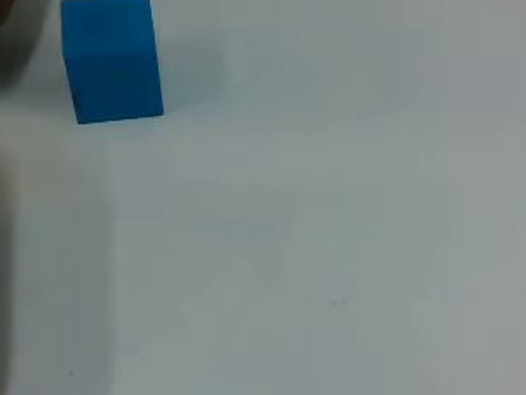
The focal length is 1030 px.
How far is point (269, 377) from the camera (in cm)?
46.1
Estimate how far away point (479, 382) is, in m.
0.45
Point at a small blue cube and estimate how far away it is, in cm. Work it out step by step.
Location: (108, 29)
Opposite edges: (66, 62), (155, 52)
Apparent size = √((155 - 66)² + (62 - 52)²) = 90 px
True size ≈ 4.7 cm
Depth = focal length · true size / apparent size = 1030 · 4.7 / 90 = 53.8 cm
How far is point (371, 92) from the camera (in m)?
0.58
